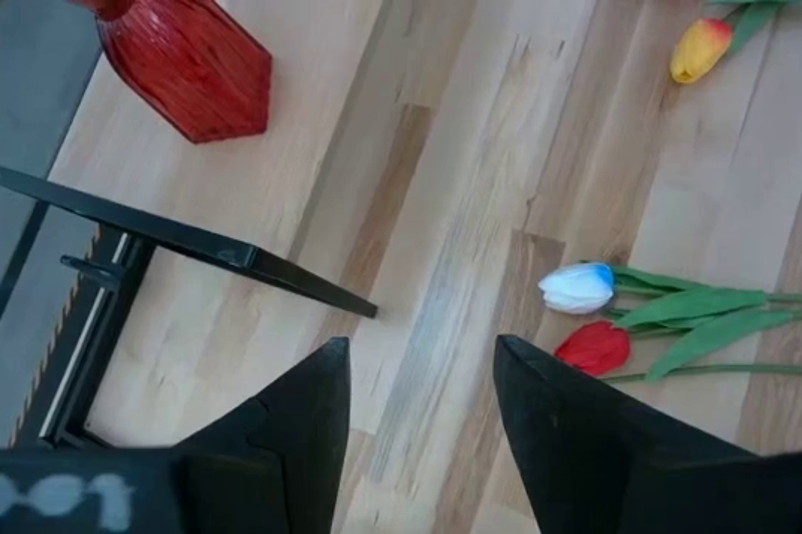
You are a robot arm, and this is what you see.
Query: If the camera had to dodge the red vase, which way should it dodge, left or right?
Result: right
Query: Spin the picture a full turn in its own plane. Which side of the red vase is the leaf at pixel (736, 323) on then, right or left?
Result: right
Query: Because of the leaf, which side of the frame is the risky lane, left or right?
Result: right
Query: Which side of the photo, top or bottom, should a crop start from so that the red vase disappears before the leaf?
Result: top
